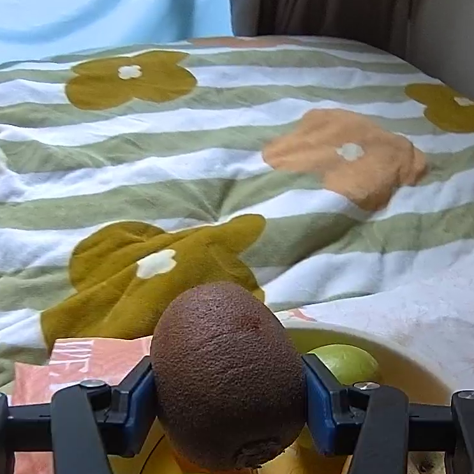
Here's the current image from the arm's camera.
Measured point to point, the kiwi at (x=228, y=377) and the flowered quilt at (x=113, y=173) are 64.7 cm apart.
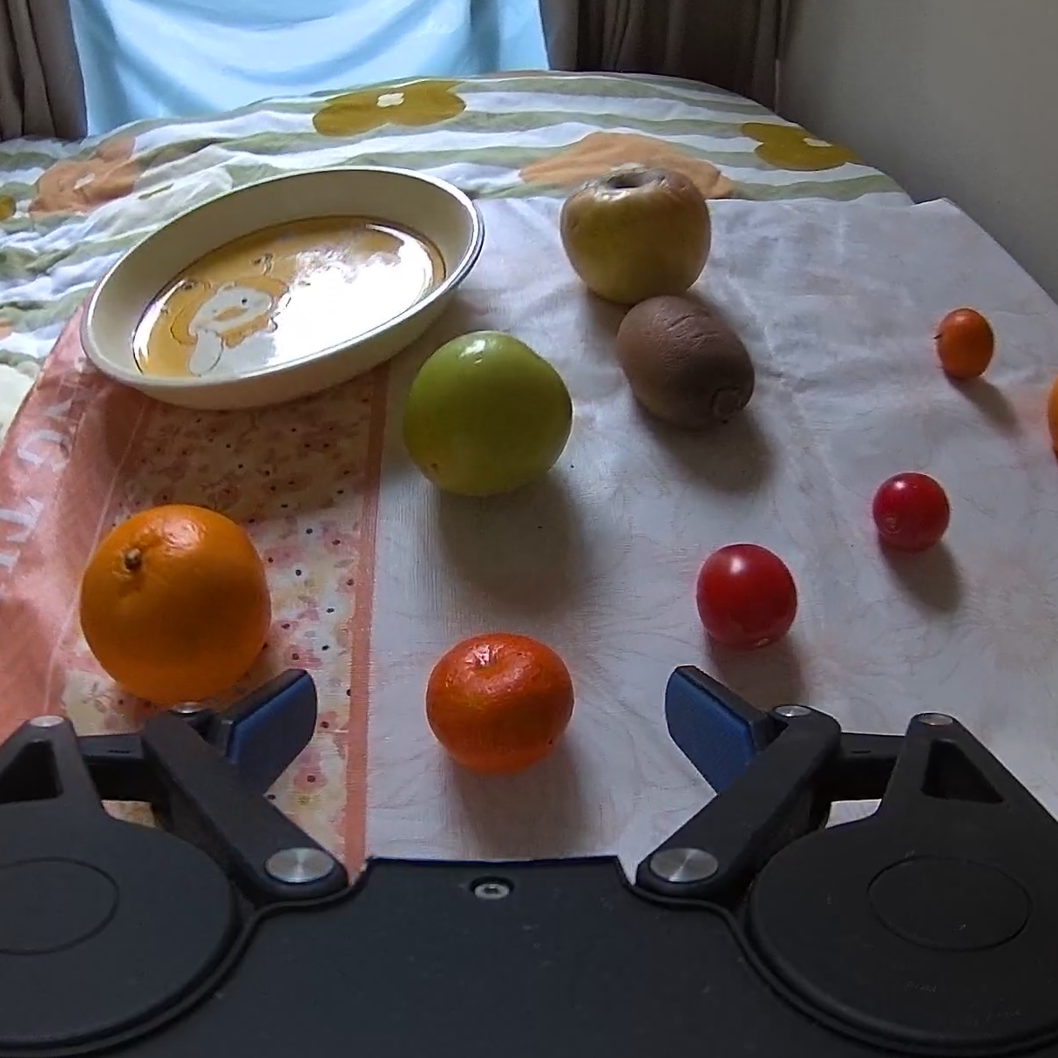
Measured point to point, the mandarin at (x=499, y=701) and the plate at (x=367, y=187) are 31.3 cm apart.
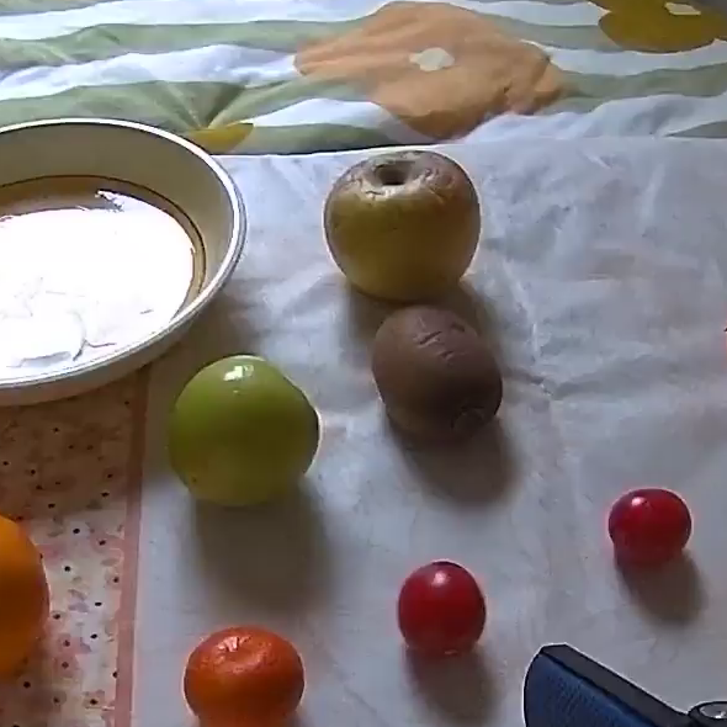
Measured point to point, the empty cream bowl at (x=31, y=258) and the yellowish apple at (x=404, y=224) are 18.7 cm apart.
